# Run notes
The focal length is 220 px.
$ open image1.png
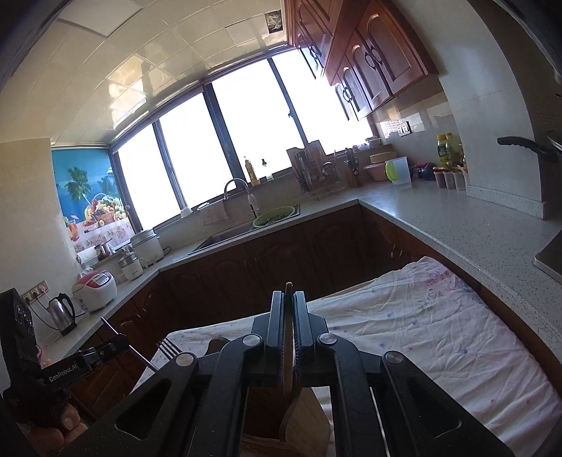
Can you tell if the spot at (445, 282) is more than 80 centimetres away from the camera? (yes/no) No.
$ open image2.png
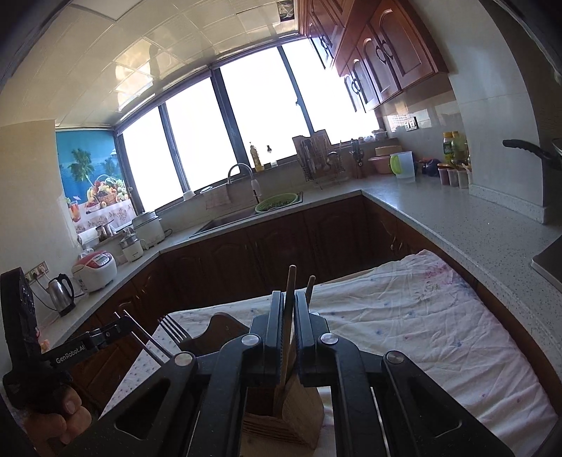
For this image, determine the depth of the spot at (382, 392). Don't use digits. Six centimetres.
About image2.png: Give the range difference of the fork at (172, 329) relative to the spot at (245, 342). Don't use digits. Fifteen centimetres.
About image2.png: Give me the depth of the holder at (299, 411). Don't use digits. Fifteen centimetres.
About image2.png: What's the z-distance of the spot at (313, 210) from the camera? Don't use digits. One hundred twenty-two centimetres.
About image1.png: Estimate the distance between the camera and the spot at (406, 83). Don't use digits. Fifty-eight centimetres.
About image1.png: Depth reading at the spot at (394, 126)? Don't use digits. One hundred thirty-two centimetres.
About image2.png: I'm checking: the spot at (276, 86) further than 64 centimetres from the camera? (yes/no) Yes.
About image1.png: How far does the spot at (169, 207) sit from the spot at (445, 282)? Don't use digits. Two hundred thirty centimetres.
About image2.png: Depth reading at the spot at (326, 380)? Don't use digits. Seven centimetres.
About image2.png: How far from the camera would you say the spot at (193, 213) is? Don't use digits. One hundred eighty-seven centimetres.
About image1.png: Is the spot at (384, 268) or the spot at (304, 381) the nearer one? The spot at (304, 381).
